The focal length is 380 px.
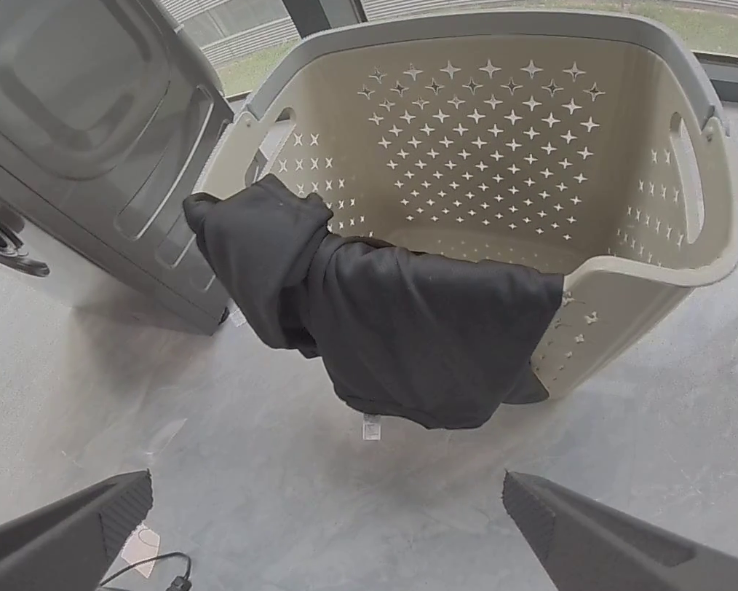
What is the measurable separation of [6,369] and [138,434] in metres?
0.72

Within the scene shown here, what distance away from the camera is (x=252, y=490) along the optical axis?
519 millimetres

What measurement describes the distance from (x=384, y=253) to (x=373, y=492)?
0.37 m

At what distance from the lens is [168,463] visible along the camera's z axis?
1.884 ft

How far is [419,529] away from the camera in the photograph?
1.447 ft

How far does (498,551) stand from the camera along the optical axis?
404 millimetres

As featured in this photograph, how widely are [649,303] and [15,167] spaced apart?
56.5 cm

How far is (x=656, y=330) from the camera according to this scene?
45.8cm

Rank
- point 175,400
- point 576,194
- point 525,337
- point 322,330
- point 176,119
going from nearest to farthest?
point 525,337, point 322,330, point 576,194, point 176,119, point 175,400

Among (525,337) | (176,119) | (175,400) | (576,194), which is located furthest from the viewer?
(175,400)

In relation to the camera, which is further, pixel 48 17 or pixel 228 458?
pixel 228 458

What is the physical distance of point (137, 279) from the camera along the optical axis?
0.47 metres

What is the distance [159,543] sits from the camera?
0.51 metres

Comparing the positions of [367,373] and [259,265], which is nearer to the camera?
[259,265]

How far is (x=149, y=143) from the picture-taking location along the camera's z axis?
46.5 cm

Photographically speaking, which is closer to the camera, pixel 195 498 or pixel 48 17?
pixel 48 17

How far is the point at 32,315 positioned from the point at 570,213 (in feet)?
4.62

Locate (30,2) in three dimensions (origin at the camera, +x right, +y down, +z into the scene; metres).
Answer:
(-0.380, -0.345, 0.256)

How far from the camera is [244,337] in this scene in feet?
2.12

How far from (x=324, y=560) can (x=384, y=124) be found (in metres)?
0.58

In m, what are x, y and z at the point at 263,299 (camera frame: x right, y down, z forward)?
(-0.073, 0.003, 0.256)

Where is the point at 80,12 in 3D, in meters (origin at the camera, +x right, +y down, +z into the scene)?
(-0.355, -0.365, 0.319)

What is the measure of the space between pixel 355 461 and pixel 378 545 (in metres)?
0.12
